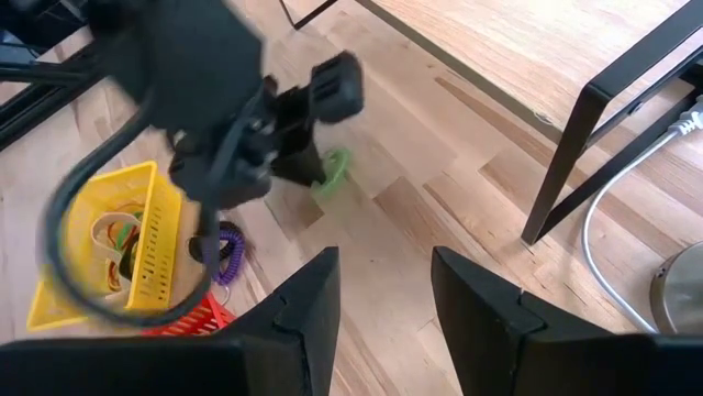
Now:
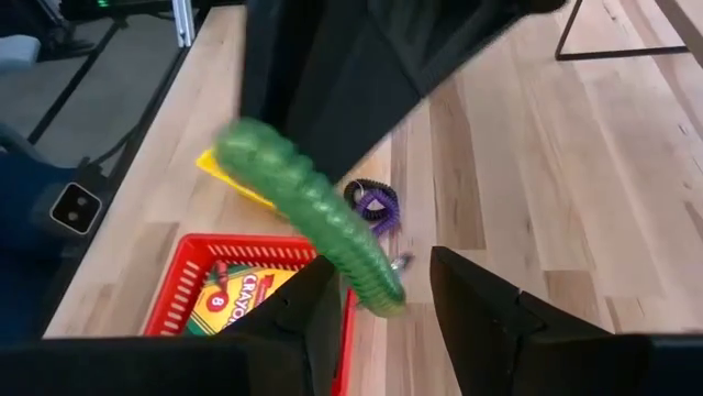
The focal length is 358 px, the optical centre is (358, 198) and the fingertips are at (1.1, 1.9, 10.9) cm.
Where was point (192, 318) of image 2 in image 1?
out of view
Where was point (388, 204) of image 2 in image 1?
[230, 237]
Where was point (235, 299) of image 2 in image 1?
out of view
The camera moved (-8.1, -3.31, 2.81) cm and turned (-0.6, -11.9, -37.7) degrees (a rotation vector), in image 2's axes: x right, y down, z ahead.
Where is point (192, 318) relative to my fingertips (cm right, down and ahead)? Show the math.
Same point in image 1: out of view, so can't triangulate
Depth ~ 27.4 cm
Right of the camera = (x - centre x) * depth / focal length = (192 - 358) * 27.4 / 358 = -12.7 cm
Down from the camera = (y - centre y) * depth / focal length = (318 - 198) * 27.4 / 358 = 9.2 cm
From the fingertips = (right, down, depth) - fingertips = (-12.7, 9.2, 27.4) - (1.1, 1.9, 10.9) = (-13.8, 7.3, 16.5) cm
Between the fingers? no
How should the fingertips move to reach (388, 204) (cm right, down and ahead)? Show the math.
Same point in image 1: (230, 237)
Lens distortion: small
With the camera's turn undone = (230, 237) rotated by (0.6, 11.9, 37.7) degrees = (308, 173)
Parallax in x = 308 - 388 = -80 px
Pixels from centre = 308 - 358 = -50 px
Depth = (focal length * move right - pixels from centre * move ahead) / parallax = (358 * (-8.1) - (-50) * 2.81) / (-80) = (-2899.8 - (-140.5)) / (-80) = -2759.3 / (-80) = 34.5 cm
Right of the camera = (x - centre x) * depth / focal length = (388 - 358) * 34.5 / 358 = 2.9 cm
Down from the camera = (y - centre y) * depth / focal length = (204 - 198) * 34.5 / 358 = 0.6 cm
From the fingertips = (right, down, depth) - fingertips = (2.9, 0.6, 34.5) - (1.1, 1.9, 10.9) = (1.8, -1.3, 23.6) cm
Between the fingers? no
